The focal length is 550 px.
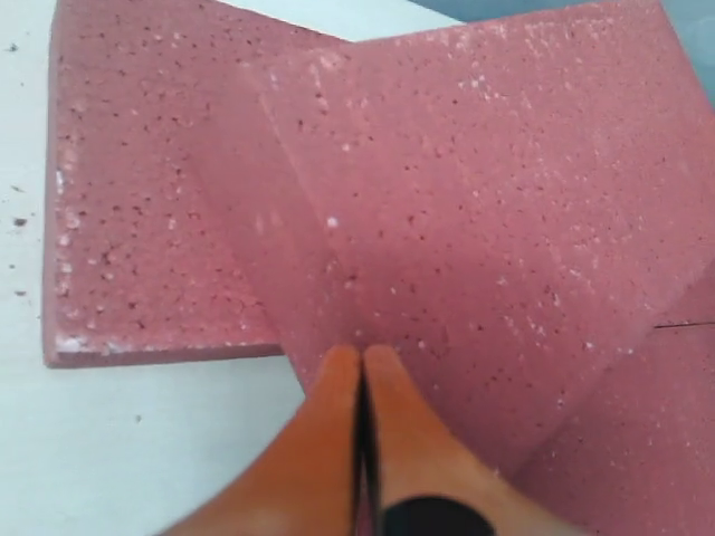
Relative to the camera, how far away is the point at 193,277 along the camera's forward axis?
0.520ft

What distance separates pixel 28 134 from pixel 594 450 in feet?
0.814

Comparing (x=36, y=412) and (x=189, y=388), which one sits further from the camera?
(x=189, y=388)

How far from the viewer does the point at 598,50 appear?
221 millimetres

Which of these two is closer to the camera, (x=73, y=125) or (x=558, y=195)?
(x=73, y=125)

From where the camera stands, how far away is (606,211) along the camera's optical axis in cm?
19.6

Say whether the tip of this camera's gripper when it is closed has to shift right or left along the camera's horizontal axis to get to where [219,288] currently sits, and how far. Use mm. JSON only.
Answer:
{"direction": "left", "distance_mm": 42}

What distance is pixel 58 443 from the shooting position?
0.172 meters

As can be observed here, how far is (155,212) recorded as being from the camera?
15.8 cm

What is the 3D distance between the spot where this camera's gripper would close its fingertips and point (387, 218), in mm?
45

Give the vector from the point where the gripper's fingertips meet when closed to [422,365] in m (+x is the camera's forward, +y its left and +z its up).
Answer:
(0.017, -0.015, 0.001)

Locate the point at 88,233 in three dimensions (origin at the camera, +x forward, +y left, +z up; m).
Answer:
(0.147, 0.071, 0.002)

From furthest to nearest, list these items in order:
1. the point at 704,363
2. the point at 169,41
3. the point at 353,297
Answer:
the point at 704,363 > the point at 169,41 > the point at 353,297

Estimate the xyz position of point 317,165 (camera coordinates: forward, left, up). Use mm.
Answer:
(135, 9, 19)

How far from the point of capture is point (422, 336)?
0.455ft

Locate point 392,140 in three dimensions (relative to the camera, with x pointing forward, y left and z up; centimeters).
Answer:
(14.9, -1.0, 2.8)

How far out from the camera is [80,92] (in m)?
0.156

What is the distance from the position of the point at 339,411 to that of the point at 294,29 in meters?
0.158

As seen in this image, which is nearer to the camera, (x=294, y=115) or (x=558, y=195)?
(x=294, y=115)

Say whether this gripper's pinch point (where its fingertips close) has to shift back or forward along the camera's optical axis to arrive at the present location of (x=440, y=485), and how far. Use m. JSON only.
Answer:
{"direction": "back", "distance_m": 0.052}

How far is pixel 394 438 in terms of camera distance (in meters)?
0.080

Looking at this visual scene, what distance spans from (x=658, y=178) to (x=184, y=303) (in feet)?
0.615

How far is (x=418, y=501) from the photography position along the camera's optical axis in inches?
2.51

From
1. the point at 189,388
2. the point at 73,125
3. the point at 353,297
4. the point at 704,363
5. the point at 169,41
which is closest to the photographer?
the point at 353,297

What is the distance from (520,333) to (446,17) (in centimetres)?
25.1

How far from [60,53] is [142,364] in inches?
3.98

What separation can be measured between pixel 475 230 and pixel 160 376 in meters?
0.120
